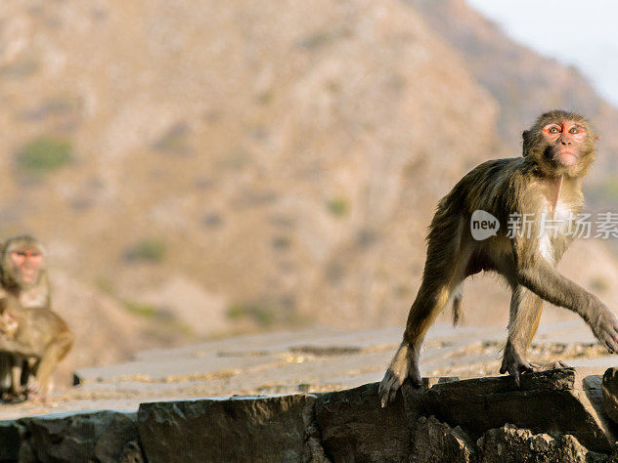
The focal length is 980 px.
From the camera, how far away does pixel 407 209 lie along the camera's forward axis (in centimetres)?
4468

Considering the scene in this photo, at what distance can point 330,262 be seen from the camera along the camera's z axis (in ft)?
145

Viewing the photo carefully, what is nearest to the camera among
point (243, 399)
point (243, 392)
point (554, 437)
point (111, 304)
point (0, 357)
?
point (554, 437)

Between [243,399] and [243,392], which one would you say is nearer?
[243,399]

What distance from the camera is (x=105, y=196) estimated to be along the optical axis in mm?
48706

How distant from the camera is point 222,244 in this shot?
46.2m

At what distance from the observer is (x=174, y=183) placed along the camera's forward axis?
48.9 metres

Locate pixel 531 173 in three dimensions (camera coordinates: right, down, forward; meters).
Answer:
(0.82, -0.22, 3.64)

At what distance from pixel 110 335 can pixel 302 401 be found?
31.5m

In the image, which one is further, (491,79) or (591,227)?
(491,79)

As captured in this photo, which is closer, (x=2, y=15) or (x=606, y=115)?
(x=2, y=15)

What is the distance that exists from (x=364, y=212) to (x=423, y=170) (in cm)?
344

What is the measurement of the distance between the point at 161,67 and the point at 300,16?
811 centimetres

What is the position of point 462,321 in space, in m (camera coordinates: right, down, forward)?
(0.66, 0.39, 4.24)

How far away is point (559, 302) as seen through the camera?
3.37m

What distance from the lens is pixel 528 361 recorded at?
3416 mm

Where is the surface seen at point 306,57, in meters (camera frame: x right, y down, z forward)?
(-0.13, -9.01, 50.51)

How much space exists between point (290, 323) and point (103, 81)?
17.4m

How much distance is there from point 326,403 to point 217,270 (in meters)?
42.1

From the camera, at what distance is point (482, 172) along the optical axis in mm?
3865

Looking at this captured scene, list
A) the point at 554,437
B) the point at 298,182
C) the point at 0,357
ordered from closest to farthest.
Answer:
the point at 554,437
the point at 0,357
the point at 298,182

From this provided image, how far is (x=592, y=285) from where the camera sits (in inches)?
1590

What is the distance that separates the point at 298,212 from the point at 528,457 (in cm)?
4274
